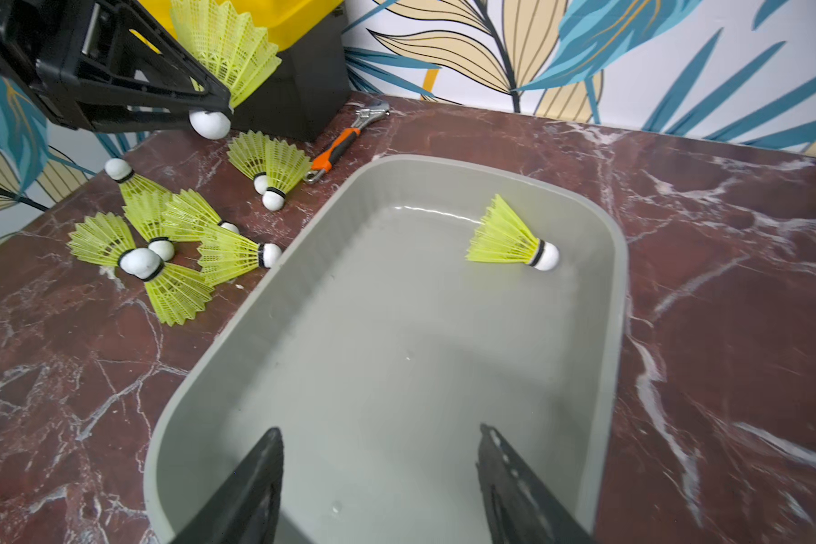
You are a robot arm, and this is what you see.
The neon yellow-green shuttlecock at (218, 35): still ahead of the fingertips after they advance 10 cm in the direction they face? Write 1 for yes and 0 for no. 1
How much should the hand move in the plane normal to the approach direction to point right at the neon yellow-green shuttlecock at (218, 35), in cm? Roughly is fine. 11 cm left, 13 cm up
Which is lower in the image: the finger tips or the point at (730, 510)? the point at (730, 510)
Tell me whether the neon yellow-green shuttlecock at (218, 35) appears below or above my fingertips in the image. above
